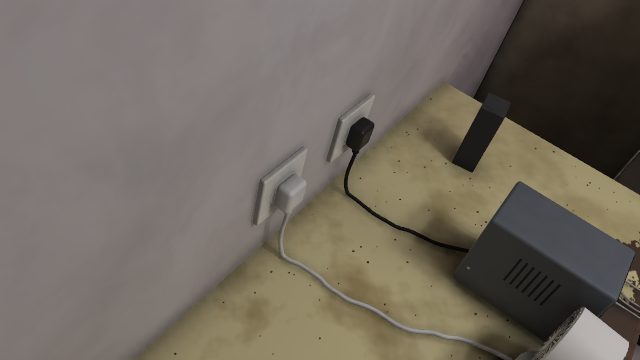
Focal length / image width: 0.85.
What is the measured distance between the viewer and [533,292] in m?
0.709

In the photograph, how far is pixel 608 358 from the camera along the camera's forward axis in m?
0.581

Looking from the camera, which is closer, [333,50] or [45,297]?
[45,297]

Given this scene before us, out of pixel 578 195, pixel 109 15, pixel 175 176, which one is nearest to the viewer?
pixel 109 15

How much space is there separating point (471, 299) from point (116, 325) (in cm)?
48.1

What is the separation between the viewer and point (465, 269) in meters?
0.762

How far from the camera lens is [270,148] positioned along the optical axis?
1.985 ft

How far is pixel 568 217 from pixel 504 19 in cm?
72.1

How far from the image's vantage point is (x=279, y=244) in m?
0.749

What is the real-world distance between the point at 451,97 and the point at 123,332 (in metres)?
0.781

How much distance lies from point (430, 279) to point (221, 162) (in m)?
0.397

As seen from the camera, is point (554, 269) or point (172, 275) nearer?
point (172, 275)

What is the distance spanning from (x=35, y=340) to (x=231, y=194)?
9.09 inches

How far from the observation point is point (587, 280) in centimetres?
65.2

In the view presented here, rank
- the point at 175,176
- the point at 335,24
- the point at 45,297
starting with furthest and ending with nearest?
the point at 335,24 → the point at 175,176 → the point at 45,297

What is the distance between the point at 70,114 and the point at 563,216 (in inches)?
24.23

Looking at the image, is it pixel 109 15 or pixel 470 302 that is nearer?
pixel 109 15

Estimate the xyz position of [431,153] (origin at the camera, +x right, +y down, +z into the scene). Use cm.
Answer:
(19.9, -4.7, 97.2)

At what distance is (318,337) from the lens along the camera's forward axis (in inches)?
27.25

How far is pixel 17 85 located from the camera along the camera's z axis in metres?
0.290

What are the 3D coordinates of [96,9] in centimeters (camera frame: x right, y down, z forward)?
(-12.5, -9.5, 30.4)

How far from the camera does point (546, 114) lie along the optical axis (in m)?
1.459

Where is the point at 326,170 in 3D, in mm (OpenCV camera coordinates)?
(10, -14, 820)
